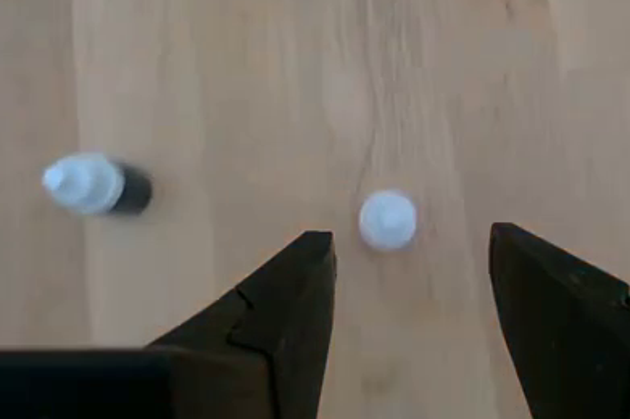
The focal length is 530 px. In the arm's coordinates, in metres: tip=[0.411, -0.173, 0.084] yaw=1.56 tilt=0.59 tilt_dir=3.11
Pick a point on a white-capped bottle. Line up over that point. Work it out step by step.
White-capped bottle: at (389, 219)
Where the gripper would land: (391, 259)
Gap right in the picture: about -0.002 m
Gap up in the picture: about 0.011 m
Picture right, in the arm's axes = (cos(yaw), sin(yaw)) = (cos(1.56), sin(1.56)) = (0.011, 1.000)
Picture up, in the arm's axes = (-sin(yaw), cos(yaw)) = (-1.000, 0.011)
Move = gap right * picture right + gap up * picture up = -0.002 * (0.011, 1.000) + 0.011 * (-1.000, 0.011) = (-0.011, -0.002) m
New position = tip + move = (0.411, -0.173) + (-0.011, -0.002) = (0.400, -0.175) m
Distance to move = sqrt((-0.011)^2 + (-0.002)^2) = 0.011 m
Lined up before the move (within 0.02 m)? 0.011 < 0.02, so yes
